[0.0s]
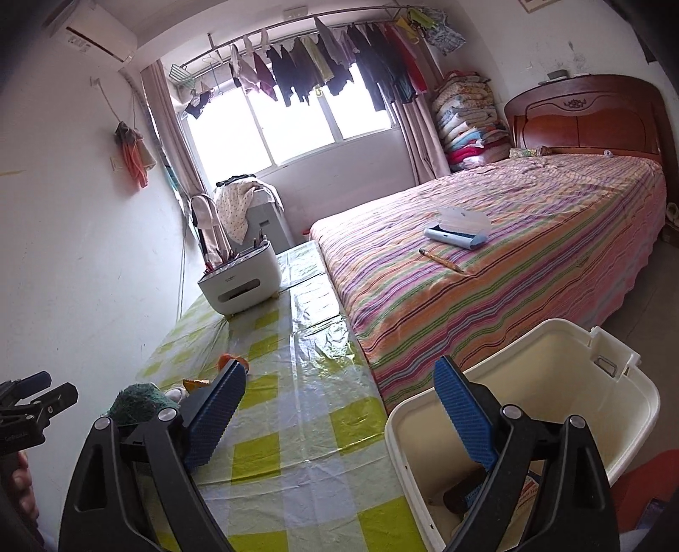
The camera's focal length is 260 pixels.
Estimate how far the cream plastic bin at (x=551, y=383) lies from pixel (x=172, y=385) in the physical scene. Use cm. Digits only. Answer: 59.8
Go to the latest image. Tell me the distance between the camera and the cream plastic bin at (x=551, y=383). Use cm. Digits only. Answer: 21.2
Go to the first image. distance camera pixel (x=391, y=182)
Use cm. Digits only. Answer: 276.1
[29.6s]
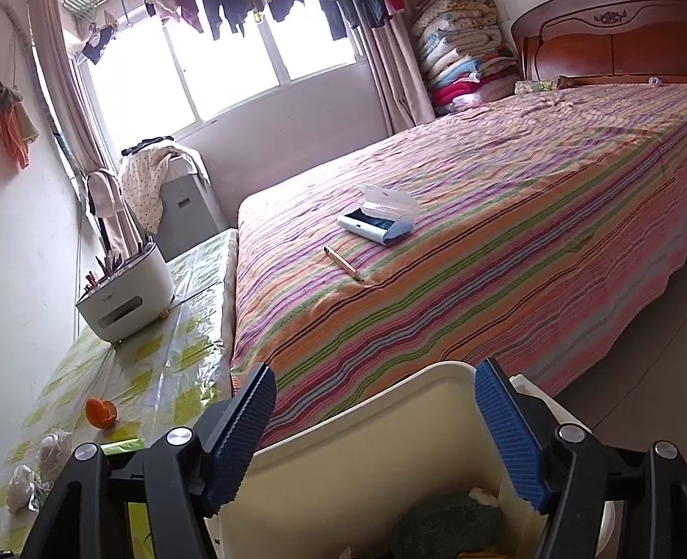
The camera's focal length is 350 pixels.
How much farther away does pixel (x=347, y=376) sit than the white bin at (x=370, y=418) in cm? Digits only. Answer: 15.8
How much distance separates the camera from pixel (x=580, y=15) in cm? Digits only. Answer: 126.3
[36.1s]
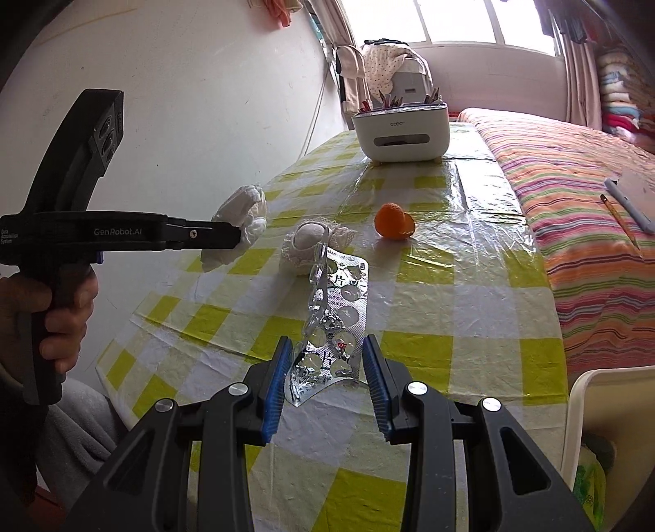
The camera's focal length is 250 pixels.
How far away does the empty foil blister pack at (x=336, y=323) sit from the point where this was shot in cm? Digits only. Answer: 12.5
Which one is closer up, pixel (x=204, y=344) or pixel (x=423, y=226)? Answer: pixel (x=204, y=344)
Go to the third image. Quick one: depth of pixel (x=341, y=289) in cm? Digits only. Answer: 13.3
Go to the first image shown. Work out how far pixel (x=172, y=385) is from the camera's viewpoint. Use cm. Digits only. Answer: 39.8
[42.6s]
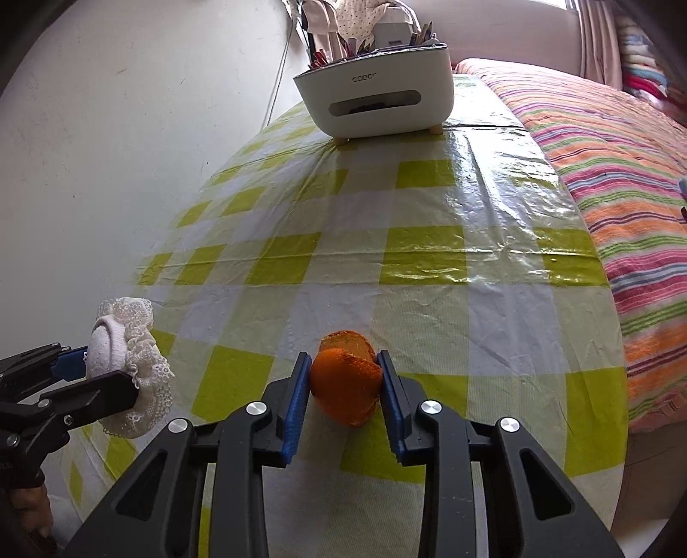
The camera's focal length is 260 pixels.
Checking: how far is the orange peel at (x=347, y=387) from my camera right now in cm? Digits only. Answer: 9.6
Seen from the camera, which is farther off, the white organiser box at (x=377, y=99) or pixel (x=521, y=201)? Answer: white organiser box at (x=377, y=99)
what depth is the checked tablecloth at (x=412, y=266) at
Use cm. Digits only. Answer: 16.9
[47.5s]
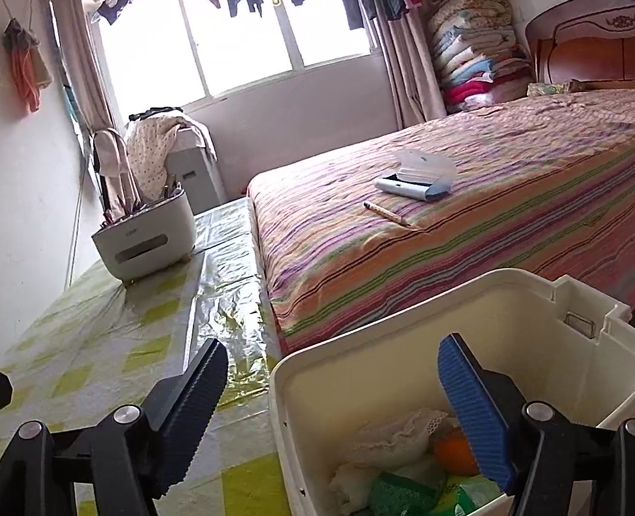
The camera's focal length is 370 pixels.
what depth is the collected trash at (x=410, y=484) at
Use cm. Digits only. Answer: 21.7
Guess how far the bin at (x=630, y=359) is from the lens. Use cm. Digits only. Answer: 15.3
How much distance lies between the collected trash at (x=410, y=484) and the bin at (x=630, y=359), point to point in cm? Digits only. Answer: 16.9
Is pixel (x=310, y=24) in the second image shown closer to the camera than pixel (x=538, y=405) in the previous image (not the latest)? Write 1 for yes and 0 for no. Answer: 0
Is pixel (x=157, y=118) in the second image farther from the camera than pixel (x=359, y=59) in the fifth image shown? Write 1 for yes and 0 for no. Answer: 0
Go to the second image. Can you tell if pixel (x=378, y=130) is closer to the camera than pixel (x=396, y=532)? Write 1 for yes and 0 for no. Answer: 0
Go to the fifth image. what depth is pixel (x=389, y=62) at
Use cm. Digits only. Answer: 265.9
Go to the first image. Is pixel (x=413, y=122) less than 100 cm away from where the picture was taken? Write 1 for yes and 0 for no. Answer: 0
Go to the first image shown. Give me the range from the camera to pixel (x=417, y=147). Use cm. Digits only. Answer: 250.3
